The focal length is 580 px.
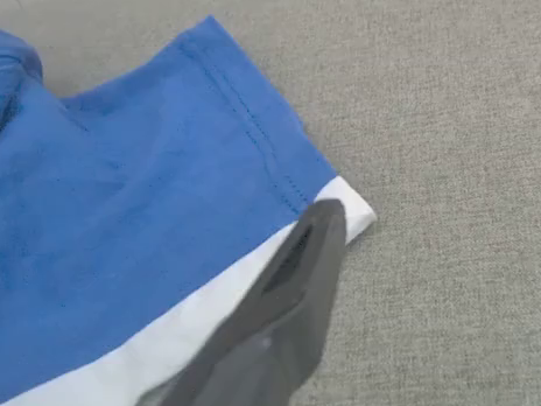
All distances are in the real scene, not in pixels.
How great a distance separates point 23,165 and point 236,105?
79 millimetres

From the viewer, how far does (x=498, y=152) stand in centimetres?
18.7

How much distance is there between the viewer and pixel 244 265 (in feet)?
0.65

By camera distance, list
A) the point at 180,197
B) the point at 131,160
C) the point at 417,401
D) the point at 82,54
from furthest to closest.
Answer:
the point at 82,54 → the point at 131,160 → the point at 180,197 → the point at 417,401

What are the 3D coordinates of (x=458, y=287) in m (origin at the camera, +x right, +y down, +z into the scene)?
(0.055, 0.026, 0.167)

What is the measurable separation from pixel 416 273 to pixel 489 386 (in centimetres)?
4.1

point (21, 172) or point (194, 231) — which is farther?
point (21, 172)

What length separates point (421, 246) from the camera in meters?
0.18

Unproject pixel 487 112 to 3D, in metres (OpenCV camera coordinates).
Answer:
(0.078, -0.033, 0.200)

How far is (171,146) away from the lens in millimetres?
246

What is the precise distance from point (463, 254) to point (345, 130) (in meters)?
0.08

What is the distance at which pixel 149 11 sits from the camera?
366 mm

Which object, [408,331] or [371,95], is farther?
[371,95]

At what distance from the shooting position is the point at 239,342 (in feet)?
0.26

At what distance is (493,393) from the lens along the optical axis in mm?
147

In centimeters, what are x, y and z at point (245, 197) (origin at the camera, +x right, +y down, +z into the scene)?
(-0.8, -0.2, 21.5)

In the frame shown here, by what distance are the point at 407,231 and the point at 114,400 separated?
0.10m

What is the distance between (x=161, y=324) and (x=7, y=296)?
58mm

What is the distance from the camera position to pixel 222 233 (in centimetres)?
21.0

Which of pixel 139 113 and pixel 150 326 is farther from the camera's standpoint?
pixel 139 113

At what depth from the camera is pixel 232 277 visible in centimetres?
19.8

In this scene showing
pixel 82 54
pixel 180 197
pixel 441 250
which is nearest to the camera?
pixel 441 250

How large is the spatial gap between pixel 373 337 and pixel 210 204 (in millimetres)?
81
